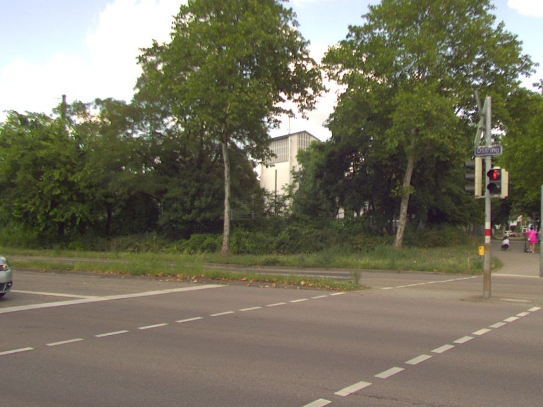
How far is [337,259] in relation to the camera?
71.2 ft

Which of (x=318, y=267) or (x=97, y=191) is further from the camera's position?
(x=97, y=191)

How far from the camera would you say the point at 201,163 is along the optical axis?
34.6 metres

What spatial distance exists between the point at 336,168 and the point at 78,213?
15970 mm

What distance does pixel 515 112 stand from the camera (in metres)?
24.7

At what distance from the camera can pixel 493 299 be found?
36.0 feet

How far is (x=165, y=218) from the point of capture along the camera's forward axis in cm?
3162

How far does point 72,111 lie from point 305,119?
18.5 metres

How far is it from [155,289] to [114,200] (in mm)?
23122

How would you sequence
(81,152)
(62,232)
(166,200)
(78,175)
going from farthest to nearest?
(62,232)
(166,200)
(81,152)
(78,175)

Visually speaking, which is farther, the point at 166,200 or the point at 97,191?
the point at 166,200

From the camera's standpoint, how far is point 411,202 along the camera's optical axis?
31469mm

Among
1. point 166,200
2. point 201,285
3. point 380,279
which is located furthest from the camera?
point 166,200

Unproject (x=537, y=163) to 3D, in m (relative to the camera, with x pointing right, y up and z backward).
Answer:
(17.77, 2.56, -33.98)

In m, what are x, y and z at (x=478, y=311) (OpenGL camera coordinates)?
(3.82, -1.93, -9.33)

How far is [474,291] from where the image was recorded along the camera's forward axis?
42.4ft

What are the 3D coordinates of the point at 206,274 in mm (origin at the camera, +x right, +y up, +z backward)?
(-1761, -1887, -14100)

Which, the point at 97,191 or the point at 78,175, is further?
the point at 97,191

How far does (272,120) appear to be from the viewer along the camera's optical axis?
29496 millimetres

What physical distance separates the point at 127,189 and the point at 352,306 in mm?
22165

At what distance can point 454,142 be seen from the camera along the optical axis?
78.3 ft

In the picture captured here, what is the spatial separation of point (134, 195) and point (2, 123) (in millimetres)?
11969

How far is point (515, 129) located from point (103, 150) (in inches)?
858
